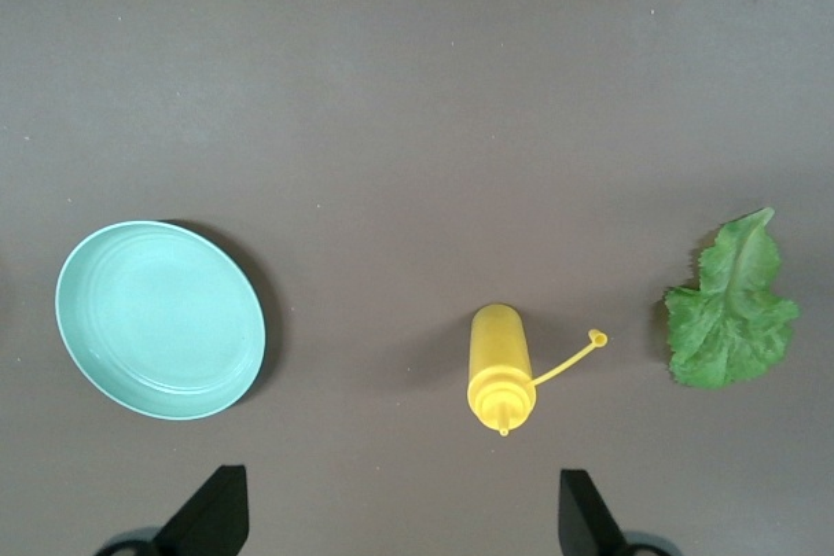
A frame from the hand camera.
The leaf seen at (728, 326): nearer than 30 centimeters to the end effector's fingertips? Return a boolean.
false
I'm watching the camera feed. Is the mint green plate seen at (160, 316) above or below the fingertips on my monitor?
above
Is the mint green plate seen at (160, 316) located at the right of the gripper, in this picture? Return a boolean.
false
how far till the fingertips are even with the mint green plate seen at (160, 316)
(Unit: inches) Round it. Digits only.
14
